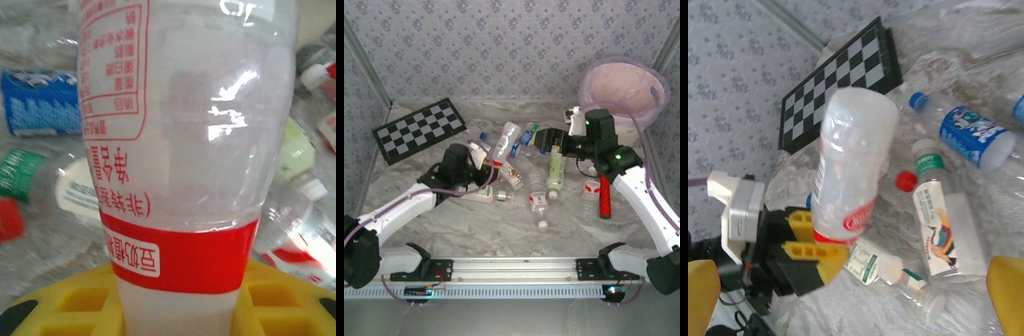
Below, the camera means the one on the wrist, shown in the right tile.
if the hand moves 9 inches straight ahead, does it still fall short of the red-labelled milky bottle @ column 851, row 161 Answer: nope
